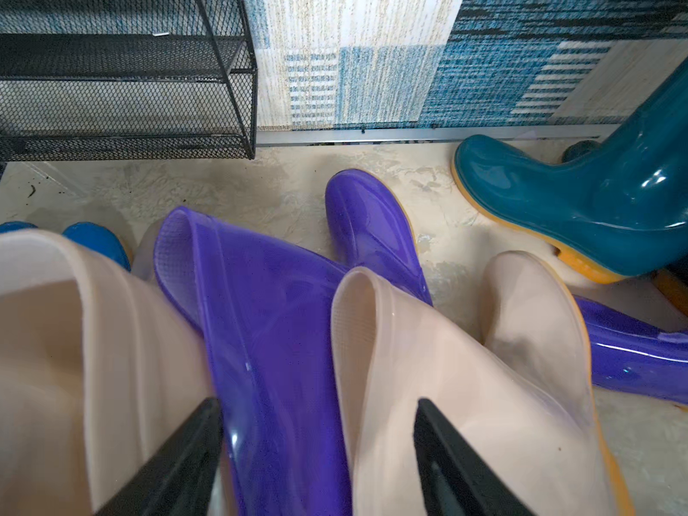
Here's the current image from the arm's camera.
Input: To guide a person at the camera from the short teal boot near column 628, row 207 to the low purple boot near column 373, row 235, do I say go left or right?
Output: Left
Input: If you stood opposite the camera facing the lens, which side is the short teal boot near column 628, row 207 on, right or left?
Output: Left
